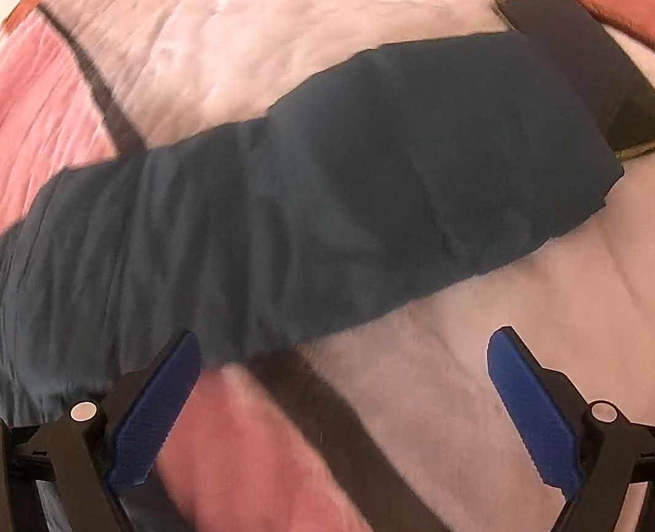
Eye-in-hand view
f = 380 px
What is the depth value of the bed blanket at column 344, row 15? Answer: 9.9 inches.
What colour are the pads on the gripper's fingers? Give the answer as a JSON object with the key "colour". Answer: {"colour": "blue"}
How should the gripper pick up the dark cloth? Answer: Pinch a fold of the fabric gently and lift it slowly so it doesn't snag the cover beneath.
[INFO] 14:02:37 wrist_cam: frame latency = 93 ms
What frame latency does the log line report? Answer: The log line reports a frame latency of 93 ms.
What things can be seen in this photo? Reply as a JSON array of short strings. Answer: ["dark blue-grey cloth", "patterned quilted cover", "dark flat object at the upper right", "two gripper fingers"]
